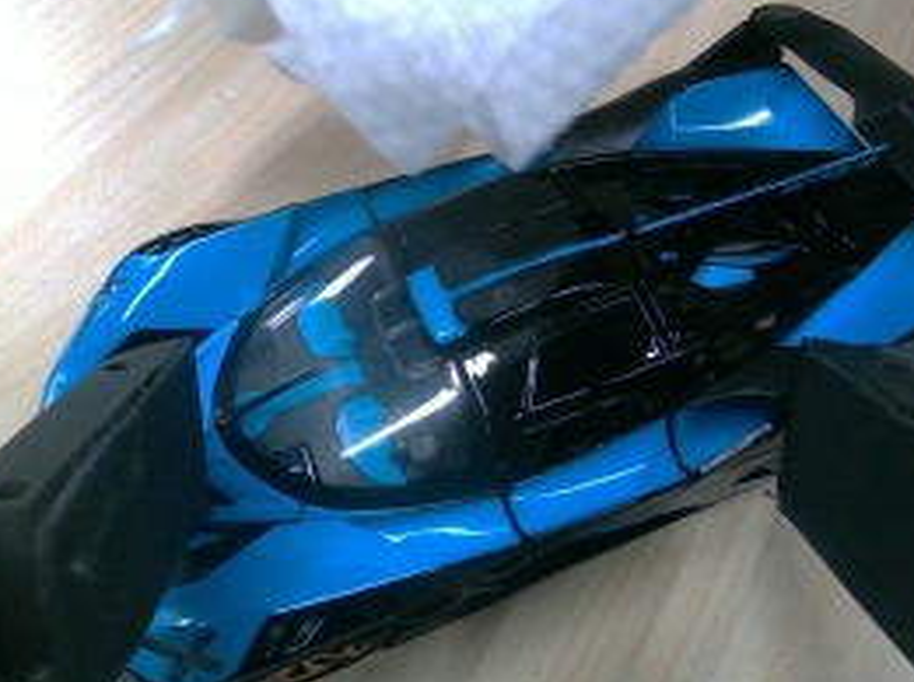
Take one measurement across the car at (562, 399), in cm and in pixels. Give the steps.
Real span ≈ 5.5 cm
Opposite edges: (457, 162), (625, 540)
Apparent span = √((625 − 457)² + (540 − 162)²) = 414 px
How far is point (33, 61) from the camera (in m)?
0.173
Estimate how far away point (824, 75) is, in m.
0.108
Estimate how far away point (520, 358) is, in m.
0.090
